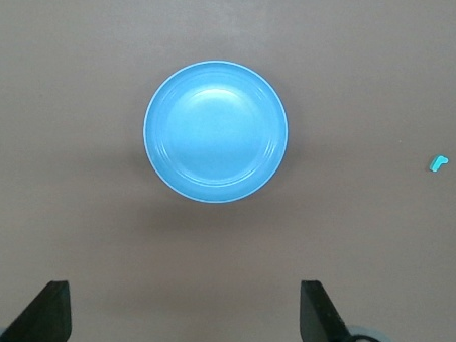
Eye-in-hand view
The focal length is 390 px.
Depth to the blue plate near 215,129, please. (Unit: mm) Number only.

556

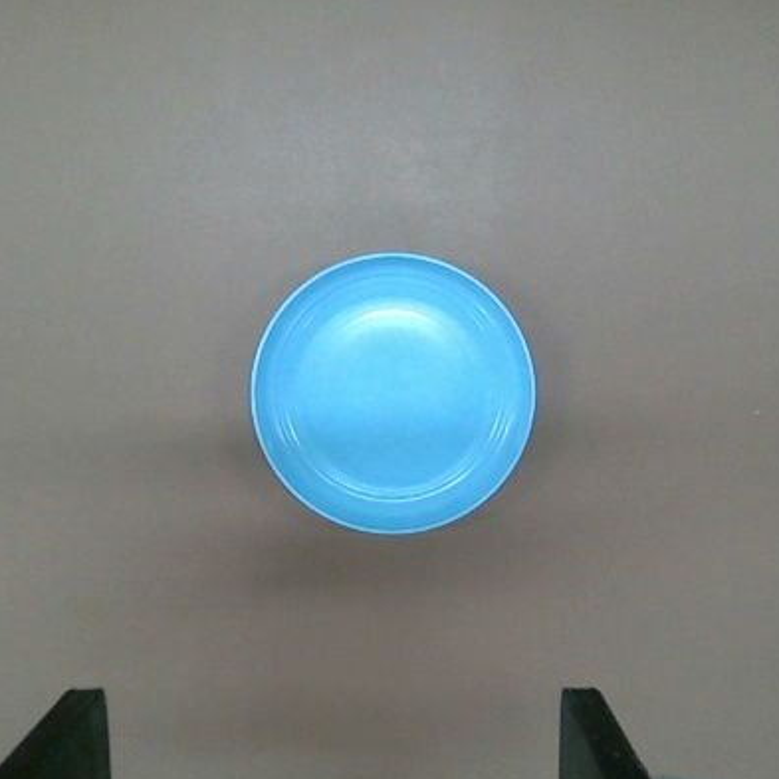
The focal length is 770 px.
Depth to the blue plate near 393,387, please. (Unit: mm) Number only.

553

